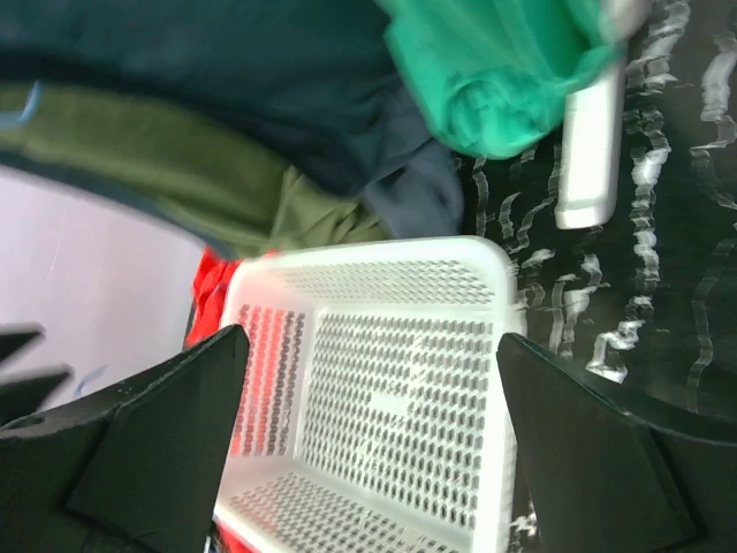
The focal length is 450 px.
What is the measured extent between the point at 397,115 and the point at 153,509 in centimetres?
40.7

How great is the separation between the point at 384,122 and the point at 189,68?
0.644ft

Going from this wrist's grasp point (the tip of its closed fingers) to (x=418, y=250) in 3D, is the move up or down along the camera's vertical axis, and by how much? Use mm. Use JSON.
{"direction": "up", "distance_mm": 42}

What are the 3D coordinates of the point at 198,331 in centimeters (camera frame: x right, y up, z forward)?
(-25.9, -7.4, 66.9)

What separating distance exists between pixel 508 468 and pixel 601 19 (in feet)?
0.79

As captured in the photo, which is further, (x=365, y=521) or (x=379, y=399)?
(x=379, y=399)

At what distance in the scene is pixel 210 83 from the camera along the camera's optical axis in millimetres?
292

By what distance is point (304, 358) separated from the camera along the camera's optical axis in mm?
544

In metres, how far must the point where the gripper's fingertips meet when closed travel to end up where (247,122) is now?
0.23

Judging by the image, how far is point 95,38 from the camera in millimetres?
237

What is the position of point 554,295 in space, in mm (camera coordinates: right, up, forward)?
(145, -11, 359)

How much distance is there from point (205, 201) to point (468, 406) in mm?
277

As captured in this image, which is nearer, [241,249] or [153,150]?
[153,150]

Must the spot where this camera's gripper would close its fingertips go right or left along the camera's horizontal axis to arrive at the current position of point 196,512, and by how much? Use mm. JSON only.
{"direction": "left", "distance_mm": 41}

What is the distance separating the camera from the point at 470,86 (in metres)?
0.39

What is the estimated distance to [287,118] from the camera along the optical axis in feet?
1.08

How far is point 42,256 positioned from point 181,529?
2.585ft

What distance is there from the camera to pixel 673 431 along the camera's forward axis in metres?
0.07

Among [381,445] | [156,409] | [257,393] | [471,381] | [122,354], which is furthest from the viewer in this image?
[122,354]

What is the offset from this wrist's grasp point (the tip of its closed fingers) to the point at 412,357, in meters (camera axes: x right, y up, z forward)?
(0.040, -0.054, 0.288)

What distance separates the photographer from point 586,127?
13.64 inches

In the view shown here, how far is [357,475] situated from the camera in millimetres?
457

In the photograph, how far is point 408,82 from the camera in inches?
17.52

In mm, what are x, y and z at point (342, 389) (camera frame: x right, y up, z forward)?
(-33, -119, 495)

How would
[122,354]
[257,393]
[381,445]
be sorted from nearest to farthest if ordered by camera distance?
1. [381,445]
2. [257,393]
3. [122,354]

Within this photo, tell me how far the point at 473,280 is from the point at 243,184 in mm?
214

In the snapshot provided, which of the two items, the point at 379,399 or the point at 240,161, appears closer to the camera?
the point at 240,161
